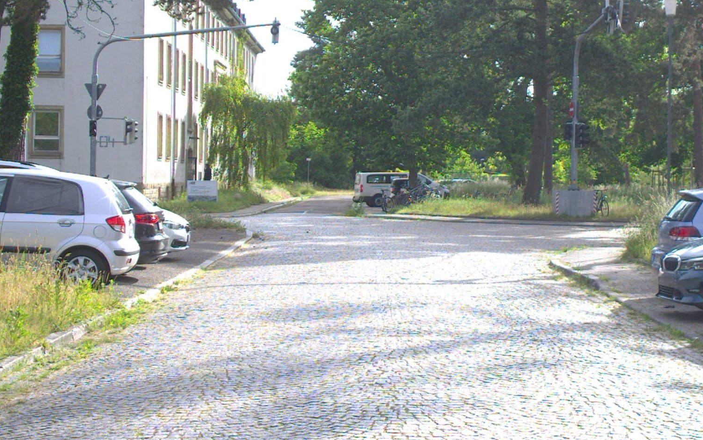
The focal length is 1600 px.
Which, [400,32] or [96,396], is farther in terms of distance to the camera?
[400,32]

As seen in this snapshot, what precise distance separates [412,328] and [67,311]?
3498mm

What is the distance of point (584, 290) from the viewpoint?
23.5 m

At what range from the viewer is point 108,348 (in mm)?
14852

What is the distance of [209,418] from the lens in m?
10.2

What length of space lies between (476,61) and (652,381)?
5091 centimetres

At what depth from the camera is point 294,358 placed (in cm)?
1350

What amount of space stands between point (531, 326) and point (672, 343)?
5.10ft

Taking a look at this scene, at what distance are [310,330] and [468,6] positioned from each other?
49.0m

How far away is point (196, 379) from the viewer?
1210cm

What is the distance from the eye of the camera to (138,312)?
17915mm

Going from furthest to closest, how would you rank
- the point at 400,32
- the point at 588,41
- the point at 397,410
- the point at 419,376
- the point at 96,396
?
1. the point at 400,32
2. the point at 588,41
3. the point at 419,376
4. the point at 96,396
5. the point at 397,410

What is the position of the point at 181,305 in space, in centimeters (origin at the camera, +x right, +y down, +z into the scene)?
(-209, 105, 1965)

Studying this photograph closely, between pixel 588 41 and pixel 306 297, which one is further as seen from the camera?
pixel 588 41

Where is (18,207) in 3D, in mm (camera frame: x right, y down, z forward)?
(-4076, -155, 19587)

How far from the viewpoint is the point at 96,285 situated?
16723mm

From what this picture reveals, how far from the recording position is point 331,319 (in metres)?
17.2

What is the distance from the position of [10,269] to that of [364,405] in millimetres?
7341

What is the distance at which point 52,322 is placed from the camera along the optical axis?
14623 millimetres

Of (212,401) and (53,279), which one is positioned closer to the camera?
(212,401)

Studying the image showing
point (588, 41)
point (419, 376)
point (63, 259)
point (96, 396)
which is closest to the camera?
point (96, 396)

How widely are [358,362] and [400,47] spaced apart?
6328 centimetres

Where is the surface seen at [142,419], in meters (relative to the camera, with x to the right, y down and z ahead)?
(-1.33, 1.26, 10.22)
